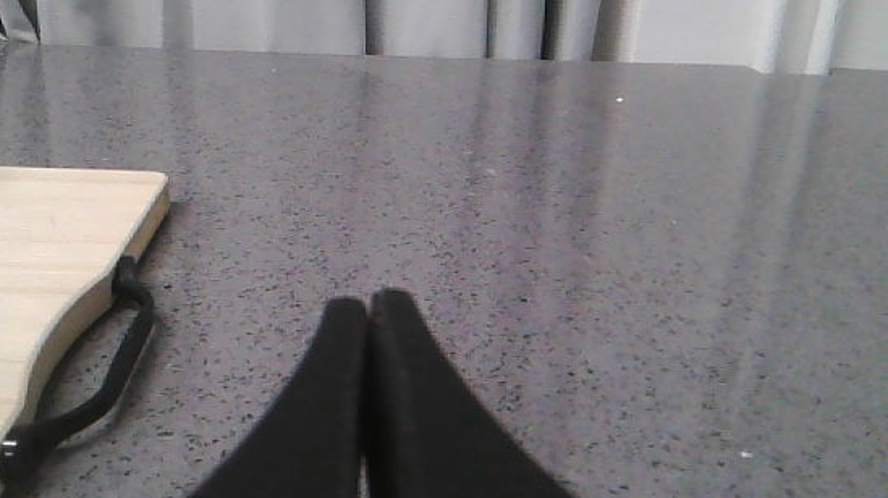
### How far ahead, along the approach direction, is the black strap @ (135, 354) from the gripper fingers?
133 mm.

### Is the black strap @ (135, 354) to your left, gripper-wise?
Yes.

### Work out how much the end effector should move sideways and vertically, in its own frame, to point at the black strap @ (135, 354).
82 mm left, then 96 mm down.

